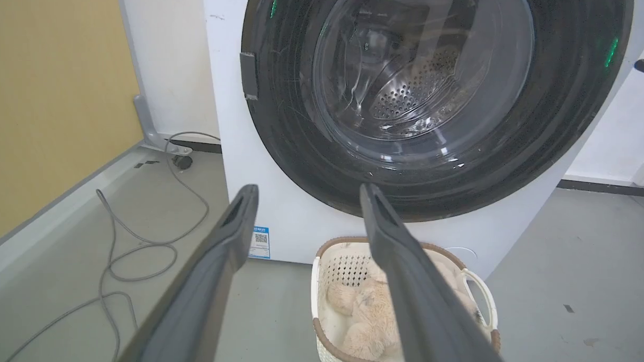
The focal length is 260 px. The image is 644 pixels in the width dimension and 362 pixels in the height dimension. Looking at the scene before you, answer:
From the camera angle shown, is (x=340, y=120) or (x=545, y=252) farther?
(x=545, y=252)

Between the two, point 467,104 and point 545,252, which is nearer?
point 467,104

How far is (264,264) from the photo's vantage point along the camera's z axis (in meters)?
0.661

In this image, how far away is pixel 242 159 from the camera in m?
0.469

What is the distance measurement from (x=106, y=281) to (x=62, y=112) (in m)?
0.482

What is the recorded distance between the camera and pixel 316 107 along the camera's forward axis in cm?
41.9

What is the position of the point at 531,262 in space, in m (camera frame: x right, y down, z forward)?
(0.600, 0.235, 0.732)

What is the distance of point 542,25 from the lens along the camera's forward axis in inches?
12.92

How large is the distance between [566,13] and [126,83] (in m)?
1.143

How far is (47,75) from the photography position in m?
0.605

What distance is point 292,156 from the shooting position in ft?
1.381

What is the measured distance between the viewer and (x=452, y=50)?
0.393 meters

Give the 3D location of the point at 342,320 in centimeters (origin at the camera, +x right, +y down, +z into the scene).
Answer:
(4.2, 29.8, 55.1)

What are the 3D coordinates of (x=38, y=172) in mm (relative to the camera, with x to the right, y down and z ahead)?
(-745, -22, 619)

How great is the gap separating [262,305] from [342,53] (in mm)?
536

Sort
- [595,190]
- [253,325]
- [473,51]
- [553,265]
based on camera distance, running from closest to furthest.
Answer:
[473,51] → [253,325] → [553,265] → [595,190]

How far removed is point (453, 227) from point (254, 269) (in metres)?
0.473

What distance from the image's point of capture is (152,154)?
3.448ft

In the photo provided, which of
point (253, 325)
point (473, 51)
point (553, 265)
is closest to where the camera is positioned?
point (473, 51)

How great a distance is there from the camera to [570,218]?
35.74 inches

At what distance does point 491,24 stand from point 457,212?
0.298 m

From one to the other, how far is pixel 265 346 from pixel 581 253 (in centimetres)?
95.2
